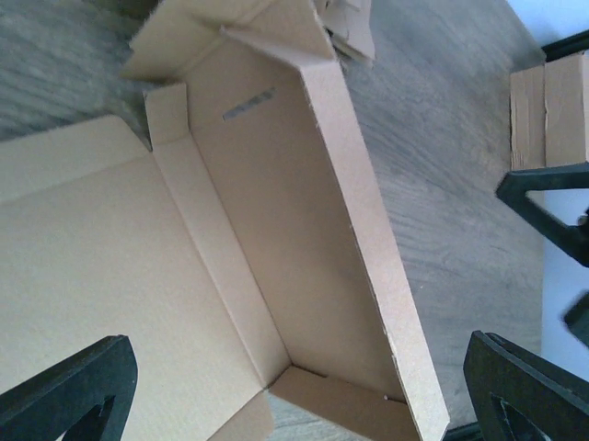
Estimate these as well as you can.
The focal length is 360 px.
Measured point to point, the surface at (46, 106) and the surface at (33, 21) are 5 centimeters apart.
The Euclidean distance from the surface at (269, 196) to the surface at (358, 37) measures 22 centimeters.
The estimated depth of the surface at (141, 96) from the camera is 23 centimeters.
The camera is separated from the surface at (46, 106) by 20 centimeters.
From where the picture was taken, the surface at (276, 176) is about 20 centimeters away.
